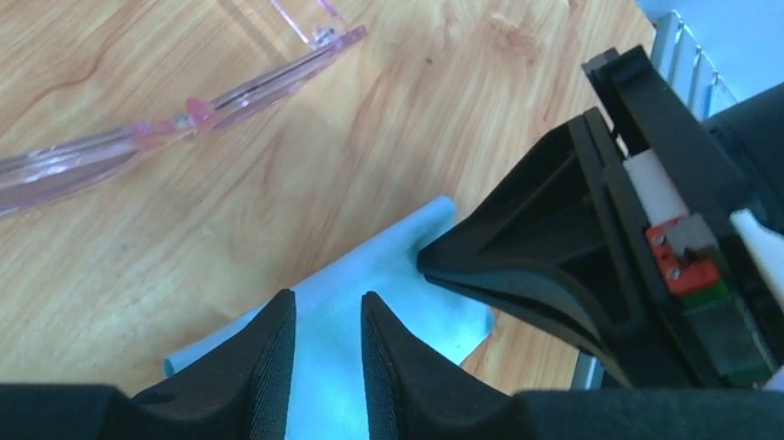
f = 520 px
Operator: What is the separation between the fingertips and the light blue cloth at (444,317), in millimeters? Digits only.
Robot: 86
